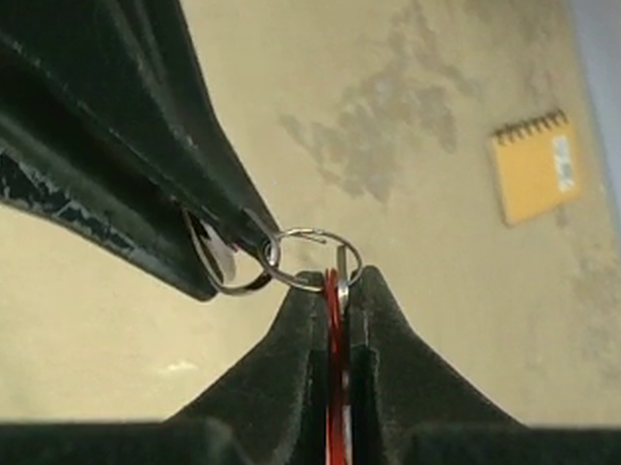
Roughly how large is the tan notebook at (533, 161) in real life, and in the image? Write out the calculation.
True span ≈ 8.5 cm
Edges: (521, 124), (550, 208)
Apparent span = √((550 - 521)² + (208 - 124)²) = 89 px
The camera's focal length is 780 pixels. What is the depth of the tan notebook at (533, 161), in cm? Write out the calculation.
Depth = focal length × true span / apparent span = 780 × 8.5 / 89 = 74.5 cm
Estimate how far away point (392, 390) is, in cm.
8.5
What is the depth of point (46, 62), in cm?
10.5
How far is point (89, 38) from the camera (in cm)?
10.7
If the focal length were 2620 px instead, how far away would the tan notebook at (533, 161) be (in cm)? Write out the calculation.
Depth = focal length × true span / apparent span = 2620 × 8.5 / 89 = 250.2 cm
